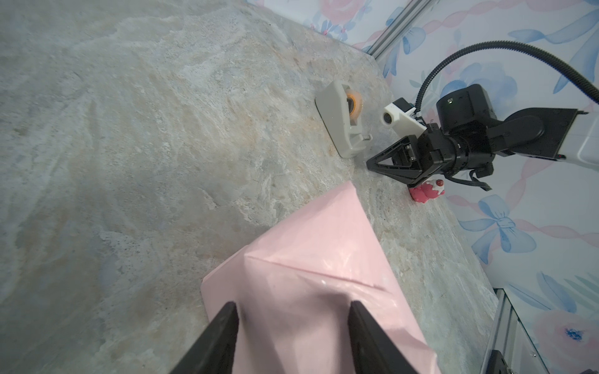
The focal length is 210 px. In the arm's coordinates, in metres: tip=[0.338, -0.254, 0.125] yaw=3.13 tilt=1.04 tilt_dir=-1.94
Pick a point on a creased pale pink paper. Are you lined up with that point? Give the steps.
Creased pale pink paper: pixel (314, 264)
Where the gripper would land if lowered vertically: (293, 313)
Error right in the image ≈ 0.005 m
Error up in the image ≈ 0.018 m
Image right, in the arm's axes = (cos(yaw), sin(yaw)) = (cos(3.13), sin(3.13)) = (-1.000, 0.012)
Image up, in the arm's axes = (-sin(yaw), cos(yaw)) = (-0.012, -1.000)
Move = error right * image right + error up * image up = 0.005 * (-1.000, 0.012) + 0.018 * (-0.012, -1.000) = (-0.005, -0.018) m
New position = tip + move = (0.338, -0.254) + (-0.005, -0.018) = (0.333, -0.272) m
Length of the move = sqrt((-0.005)^2 + (-0.018)^2) = 0.019 m
Lined up (within 0.02 m)? 0.019 < 0.02, so yes
